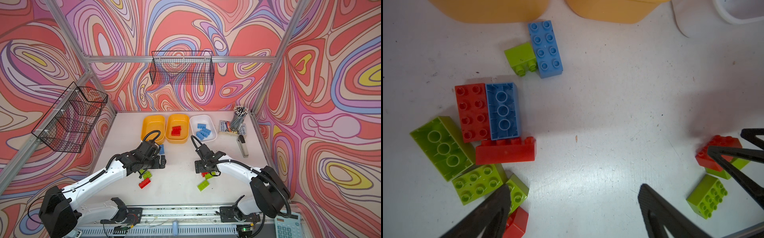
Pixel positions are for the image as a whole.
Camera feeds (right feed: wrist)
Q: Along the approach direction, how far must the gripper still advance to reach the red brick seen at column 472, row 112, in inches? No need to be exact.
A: Looks like 3 inches.
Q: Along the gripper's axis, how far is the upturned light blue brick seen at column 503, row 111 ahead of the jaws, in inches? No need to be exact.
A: Close to 4 inches.
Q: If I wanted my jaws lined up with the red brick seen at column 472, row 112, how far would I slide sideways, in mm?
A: Looks like 121 millimetres left.
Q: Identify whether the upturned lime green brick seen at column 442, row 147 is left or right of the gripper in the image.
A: Left, as far as I can tell.
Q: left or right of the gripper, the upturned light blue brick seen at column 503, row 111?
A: I'd say left.
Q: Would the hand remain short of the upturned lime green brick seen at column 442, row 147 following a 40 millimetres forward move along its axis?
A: Yes.
